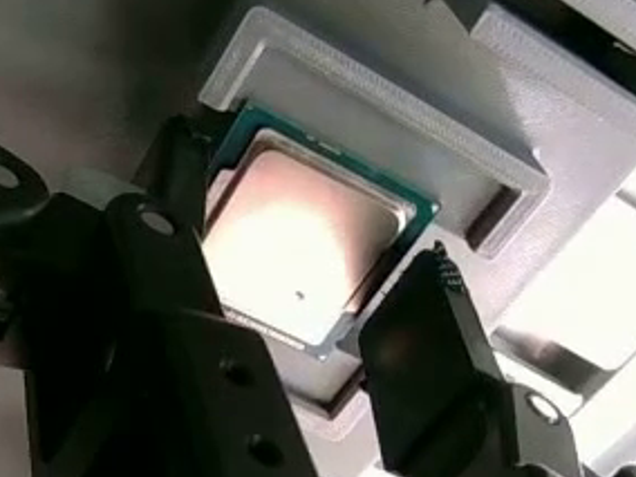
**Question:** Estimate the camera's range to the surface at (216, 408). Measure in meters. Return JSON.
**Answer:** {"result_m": 0.080}

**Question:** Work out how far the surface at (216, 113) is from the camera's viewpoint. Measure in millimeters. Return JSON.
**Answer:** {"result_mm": 145}

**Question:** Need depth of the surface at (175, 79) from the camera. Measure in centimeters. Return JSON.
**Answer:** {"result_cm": 14.9}

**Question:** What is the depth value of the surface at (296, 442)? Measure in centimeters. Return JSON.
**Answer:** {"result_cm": 8.2}

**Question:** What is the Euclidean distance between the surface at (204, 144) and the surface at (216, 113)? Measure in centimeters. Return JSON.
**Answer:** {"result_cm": 0.9}

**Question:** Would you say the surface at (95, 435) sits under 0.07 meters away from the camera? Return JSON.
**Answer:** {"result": false}

